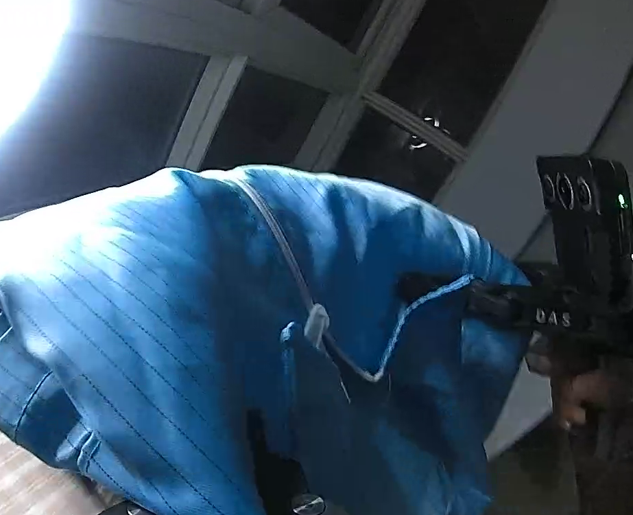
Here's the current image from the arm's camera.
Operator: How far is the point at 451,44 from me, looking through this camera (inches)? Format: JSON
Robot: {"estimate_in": 48.2}
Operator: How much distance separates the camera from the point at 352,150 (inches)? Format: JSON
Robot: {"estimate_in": 55.7}
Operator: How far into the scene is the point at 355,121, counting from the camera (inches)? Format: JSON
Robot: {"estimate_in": 53.4}
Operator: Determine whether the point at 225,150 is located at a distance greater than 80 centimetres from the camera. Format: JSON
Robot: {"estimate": true}
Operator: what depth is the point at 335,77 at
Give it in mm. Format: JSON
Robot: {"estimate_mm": 1158}
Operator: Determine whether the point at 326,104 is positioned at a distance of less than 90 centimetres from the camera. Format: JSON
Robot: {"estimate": false}
